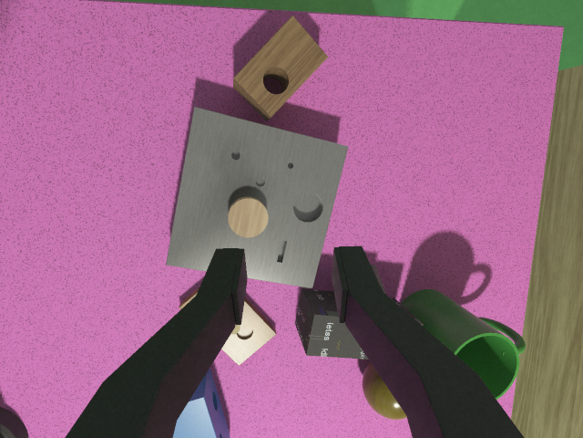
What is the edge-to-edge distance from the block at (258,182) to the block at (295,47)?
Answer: 0.007m
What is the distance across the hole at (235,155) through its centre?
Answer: 0.008m
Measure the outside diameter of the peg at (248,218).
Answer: 0.038m
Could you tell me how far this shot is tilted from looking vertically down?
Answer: 15°
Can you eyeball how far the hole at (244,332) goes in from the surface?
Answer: 0.004m
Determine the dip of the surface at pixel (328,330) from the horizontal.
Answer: 0°
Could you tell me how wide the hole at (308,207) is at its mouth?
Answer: 0.031m
